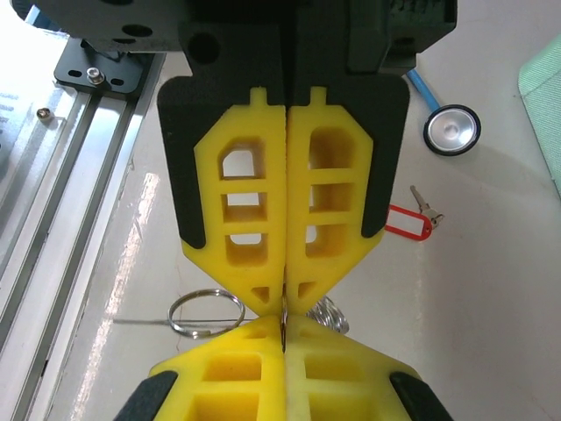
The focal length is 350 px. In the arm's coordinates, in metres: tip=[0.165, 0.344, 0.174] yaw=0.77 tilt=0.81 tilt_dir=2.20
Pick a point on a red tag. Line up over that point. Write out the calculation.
Red tag: pixel (406, 223)
Where the gripper would land: (249, 330)
Gap right in the image ~ 0.125 m
Gap up in the image ~ 0.084 m
Image right, in the arm's axes = (cos(yaw), sin(yaw)) = (cos(0.77), sin(0.77)) = (0.718, 0.696)
Image up, in the arm's axes = (-sin(yaw), cos(yaw)) = (-0.696, 0.718)
Move = gap right * image right + gap up * image up = 0.125 * (0.718, 0.696) + 0.084 * (-0.696, 0.718) = (0.031, 0.147) m
New position = tip + move = (0.165, 0.344) + (0.031, 0.147) = (0.196, 0.491) m
Distance to move = sqrt(0.031**2 + 0.147**2) = 0.150 m
Lined up before the move (within 0.02 m)? 0.150 >= 0.02, so no
